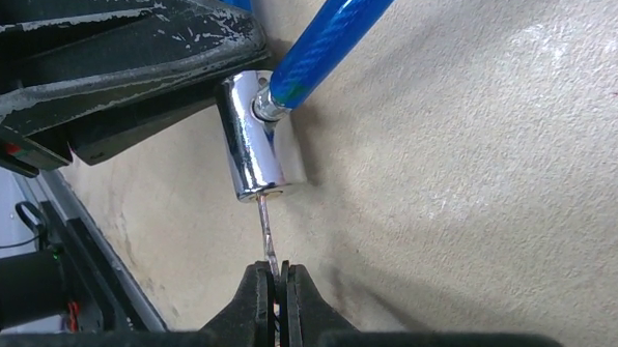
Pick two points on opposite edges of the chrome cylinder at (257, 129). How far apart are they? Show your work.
Physical size ~ 4.0 cm
Edges: (244, 71), (272, 192)
Size in pixels = sqrt((272 - 244)**2 + (192 - 71)**2) = 124 px
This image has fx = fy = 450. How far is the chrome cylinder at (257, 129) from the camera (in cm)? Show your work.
Distance = focal length * physical size / size in pixels = 450 * 4.0 / 124 = 14.5 cm
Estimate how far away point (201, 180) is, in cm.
22.7
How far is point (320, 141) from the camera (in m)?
0.158
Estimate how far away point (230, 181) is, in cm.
20.6
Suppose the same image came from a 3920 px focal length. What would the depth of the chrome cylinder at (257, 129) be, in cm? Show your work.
Distance = focal length * physical size / size in pixels = 3920 * 4.0 / 124 = 126.5 cm
